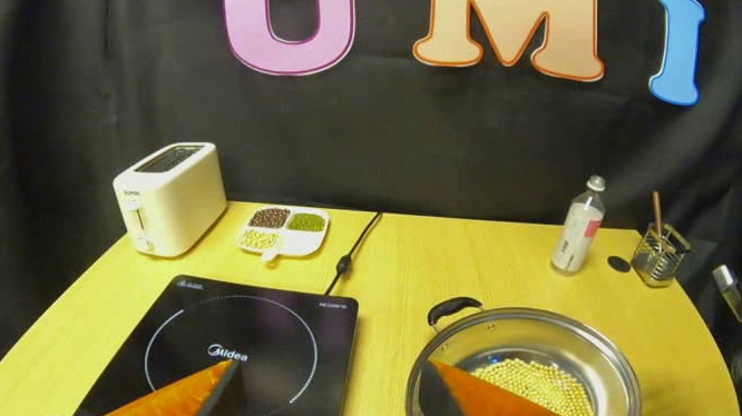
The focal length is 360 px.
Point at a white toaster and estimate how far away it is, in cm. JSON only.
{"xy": [168, 197], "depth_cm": 53.5}
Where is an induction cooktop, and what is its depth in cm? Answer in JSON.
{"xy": [282, 370], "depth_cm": 33.9}
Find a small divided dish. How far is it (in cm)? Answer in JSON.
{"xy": [284, 230], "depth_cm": 65.0}
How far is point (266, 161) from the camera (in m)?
0.73
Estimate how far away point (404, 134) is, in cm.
63.2
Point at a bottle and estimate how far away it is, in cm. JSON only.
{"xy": [577, 227], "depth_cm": 47.2}
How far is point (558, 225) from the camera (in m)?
0.66
